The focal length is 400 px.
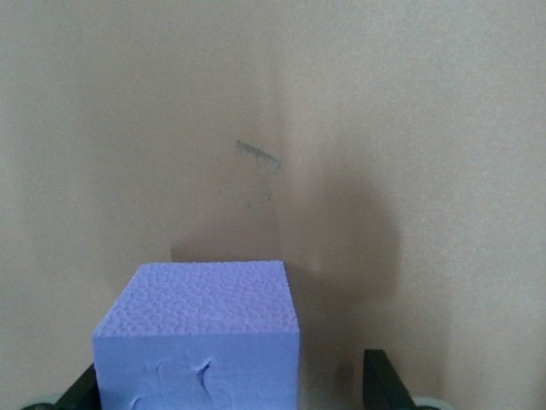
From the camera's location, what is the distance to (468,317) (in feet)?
0.544

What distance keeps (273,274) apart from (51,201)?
10.4 cm

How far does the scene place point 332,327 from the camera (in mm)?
172

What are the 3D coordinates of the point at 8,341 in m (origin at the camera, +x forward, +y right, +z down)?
(0.190, -0.129, 0.066)

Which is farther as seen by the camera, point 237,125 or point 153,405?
point 237,125

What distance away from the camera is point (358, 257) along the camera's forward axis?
0.541 feet

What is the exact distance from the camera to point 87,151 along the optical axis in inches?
6.58

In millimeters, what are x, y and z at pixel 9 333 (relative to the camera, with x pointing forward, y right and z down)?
(189, -128, 62)

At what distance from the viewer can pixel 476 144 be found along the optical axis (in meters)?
0.152

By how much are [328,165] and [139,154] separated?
0.077 m

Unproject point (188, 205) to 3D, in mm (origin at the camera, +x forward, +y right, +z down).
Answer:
(168, -35, 0)

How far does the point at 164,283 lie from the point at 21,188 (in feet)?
0.282

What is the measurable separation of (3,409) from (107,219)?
0.122 m

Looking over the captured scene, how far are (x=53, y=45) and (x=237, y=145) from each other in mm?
83

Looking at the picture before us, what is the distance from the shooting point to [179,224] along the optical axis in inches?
6.68

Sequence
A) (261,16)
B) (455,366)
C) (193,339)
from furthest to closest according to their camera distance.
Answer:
1. (455,366)
2. (261,16)
3. (193,339)

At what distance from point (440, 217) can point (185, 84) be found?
0.113 meters

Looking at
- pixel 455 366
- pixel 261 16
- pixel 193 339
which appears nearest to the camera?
pixel 193 339

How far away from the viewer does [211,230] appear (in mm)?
169

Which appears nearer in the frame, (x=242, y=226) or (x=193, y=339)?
(x=193, y=339)

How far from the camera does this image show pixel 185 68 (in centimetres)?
15.7

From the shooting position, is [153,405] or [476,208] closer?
[153,405]

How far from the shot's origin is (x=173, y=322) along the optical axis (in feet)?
0.376
